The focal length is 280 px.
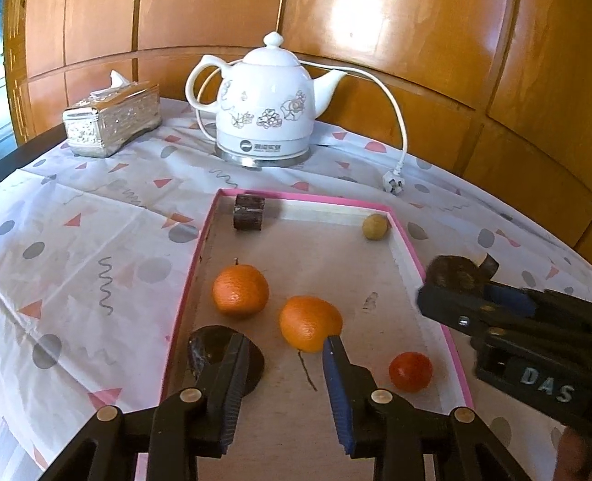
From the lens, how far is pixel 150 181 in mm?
331

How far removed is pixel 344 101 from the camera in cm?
46.4

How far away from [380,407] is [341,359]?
29 mm

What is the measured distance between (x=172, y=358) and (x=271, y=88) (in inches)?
12.98

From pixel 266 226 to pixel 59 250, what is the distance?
0.735 ft

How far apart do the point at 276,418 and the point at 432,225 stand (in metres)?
0.293

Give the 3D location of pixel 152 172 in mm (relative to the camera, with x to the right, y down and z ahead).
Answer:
(-198, -99, 349)

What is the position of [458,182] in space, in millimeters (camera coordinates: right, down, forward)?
(299, -113, 451)

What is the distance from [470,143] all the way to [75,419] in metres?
0.634

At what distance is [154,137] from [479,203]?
0.614 metres

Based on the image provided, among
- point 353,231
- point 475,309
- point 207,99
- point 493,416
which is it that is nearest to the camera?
point 475,309

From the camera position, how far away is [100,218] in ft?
0.860

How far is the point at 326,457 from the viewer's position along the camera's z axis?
0.418ft

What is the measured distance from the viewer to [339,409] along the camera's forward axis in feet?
0.251

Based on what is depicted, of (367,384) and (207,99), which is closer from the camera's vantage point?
(367,384)

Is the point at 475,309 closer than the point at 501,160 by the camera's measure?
Yes

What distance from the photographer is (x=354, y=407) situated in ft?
0.229

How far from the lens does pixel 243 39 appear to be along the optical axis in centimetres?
44.2

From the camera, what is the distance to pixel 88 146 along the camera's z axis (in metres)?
0.369

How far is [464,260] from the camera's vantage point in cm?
15.4

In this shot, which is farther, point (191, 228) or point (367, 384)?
point (191, 228)

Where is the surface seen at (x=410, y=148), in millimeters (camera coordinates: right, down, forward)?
(213, -174, 476)

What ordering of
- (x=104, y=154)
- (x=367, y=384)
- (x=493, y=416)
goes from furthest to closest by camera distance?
(x=104, y=154) → (x=493, y=416) → (x=367, y=384)
